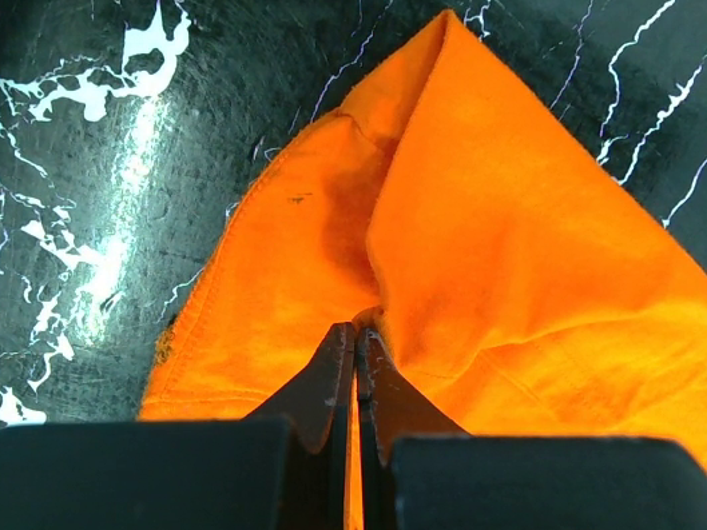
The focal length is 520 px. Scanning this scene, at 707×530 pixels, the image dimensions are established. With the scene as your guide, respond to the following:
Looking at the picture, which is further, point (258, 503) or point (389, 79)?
point (389, 79)

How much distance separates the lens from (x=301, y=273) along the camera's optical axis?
0.580ft

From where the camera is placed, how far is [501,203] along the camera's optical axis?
165 mm

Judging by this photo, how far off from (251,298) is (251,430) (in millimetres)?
146

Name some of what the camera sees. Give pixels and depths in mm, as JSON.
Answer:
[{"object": "orange t-shirt", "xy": [523, 269], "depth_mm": 171}, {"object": "counter", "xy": [70, 147], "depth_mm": 157}]

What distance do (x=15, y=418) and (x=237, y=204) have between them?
0.381 ft

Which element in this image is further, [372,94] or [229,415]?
[229,415]

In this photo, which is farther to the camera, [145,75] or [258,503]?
[145,75]

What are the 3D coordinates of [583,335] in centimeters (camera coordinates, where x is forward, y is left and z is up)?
(19.2, -8.6, -2.6)

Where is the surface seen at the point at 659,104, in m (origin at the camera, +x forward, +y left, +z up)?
(0.172, -0.103, 0.054)

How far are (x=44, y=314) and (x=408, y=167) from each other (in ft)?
0.429

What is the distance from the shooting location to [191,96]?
0.156m

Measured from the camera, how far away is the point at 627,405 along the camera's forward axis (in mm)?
212

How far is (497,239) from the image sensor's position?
6.63 inches

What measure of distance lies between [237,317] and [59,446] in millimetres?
147

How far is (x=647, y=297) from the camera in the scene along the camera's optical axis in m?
0.175

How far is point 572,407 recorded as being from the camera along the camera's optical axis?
0.689 feet

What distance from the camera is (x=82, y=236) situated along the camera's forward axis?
16.8 cm
